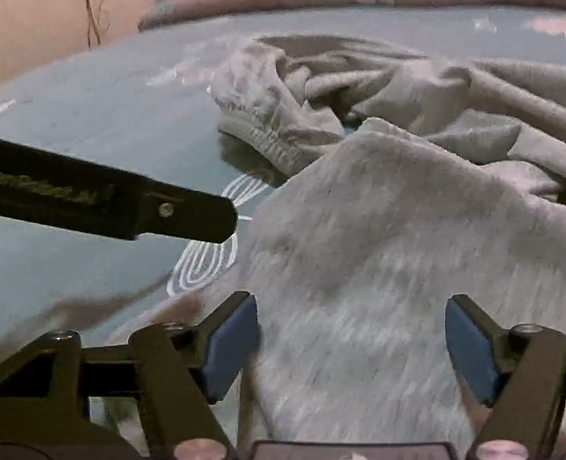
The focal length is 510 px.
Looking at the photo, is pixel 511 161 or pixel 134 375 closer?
pixel 134 375

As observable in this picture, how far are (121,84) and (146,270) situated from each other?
49.1 centimetres

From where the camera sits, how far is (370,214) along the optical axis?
7.28 inches

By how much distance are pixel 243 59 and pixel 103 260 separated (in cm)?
20.3

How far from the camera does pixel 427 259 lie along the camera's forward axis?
177mm

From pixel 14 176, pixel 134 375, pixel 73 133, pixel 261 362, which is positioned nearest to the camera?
pixel 134 375

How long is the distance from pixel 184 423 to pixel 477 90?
0.32 meters

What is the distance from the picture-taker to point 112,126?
0.51 metres

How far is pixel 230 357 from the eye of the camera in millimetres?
114

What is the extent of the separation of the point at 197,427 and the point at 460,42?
643mm

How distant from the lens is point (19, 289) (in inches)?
10.66

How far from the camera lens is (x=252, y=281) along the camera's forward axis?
0.596 ft

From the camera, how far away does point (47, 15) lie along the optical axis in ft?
5.11

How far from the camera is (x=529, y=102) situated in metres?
0.30

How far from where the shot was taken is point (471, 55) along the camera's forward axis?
1.772 ft

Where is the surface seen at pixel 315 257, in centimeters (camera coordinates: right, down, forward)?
(1.2, 1.0, 18.1)

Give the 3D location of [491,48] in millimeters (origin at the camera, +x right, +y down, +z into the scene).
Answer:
(252, -221, 559)

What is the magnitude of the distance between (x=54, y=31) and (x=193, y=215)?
1774 millimetres

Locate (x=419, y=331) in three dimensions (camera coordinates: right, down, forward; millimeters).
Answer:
(44, 34, 162)

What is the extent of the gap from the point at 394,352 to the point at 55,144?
457 millimetres

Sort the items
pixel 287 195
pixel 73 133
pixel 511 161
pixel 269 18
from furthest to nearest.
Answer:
1. pixel 269 18
2. pixel 73 133
3. pixel 511 161
4. pixel 287 195

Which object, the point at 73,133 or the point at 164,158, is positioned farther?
the point at 73,133

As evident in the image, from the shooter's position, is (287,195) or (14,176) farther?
(287,195)
